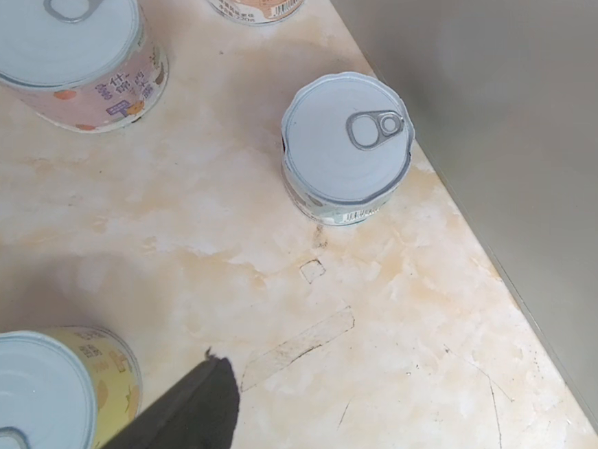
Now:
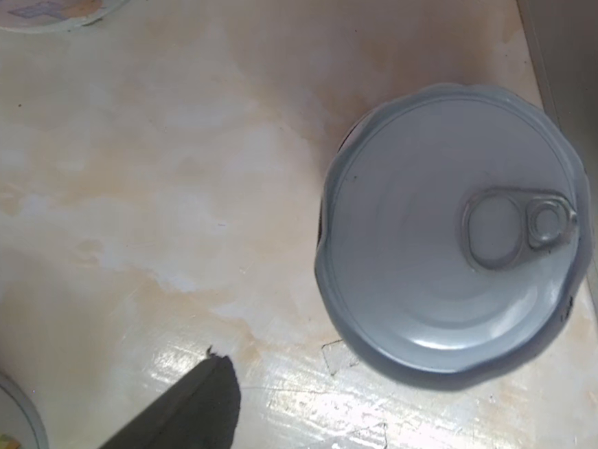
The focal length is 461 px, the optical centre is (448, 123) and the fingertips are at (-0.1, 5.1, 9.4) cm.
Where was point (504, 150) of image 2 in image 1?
[360, 97]
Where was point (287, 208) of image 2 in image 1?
[262, 192]
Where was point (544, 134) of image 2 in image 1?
[378, 88]
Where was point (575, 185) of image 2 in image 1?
[399, 107]
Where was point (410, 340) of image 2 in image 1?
[338, 189]
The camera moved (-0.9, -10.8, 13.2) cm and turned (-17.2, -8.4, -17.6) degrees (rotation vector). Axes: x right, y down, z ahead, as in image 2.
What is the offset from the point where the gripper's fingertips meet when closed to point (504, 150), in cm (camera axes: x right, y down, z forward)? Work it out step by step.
Match in image 1: (360, 97)
Lens distortion: small
Without the rotation = (360, 97) rotated by (17.2, 8.4, 17.6) degrees = (459, -62)
Shift in y = -62 − 150 = -212 px
Pixels from centre = -62 − 123 = -185 px
Depth = (focal length × move down − pixels from centre × move ahead) / shift = (461 × (-10.8) − (-185) × 13.2) / (-212) = (-4978.8 − (-2442)) / (-212) = -2536.8 / (-212) = 12.0 cm
Right of the camera = (x − centre x) × depth / focal length = (504 − 448) × 12.0 / 461 = 1.5 cm
Down from the camera = (y − centre y) × depth / focal length = (150 − 123) × 12.0 / 461 = 0.7 cm
Offset = (right, down, depth) − fingertips = (1.5, 0.7, 12.0) − (-0.1, 5.1, 9.4) = (1.6, -4.4, 2.6) cm
Between the fingers? no
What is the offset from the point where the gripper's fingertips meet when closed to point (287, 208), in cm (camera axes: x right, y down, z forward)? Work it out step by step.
Match in image 1: (262, 192)
Lens distortion: small
Without the rotation = (262, 192) rotated by (17.2, 8.4, 17.6) degrees = (343, 7)
Shift in y = 7 − 208 = -201 px
Pixels from centre = 7 − 123 = -116 px
Depth = (focal length × move down − pixels from centre × move ahead) / shift = (461 × (-10.8) − (-116) × 13.2) / (-201) = (-4978.8 − (-1531.2)) / (-201) = -3447.6 / (-201) = 17.2 cm
Right of the camera ≈ -6.0 cm
Down from the camera ≈ 3.0 cm
Offset = (right, down, depth) − fingertips = (-6.0, 3.0, 17.2) − (-0.1, 5.1, 9.4) = (-5.9, -2.1, 7.8) cm
Between the fingers? no
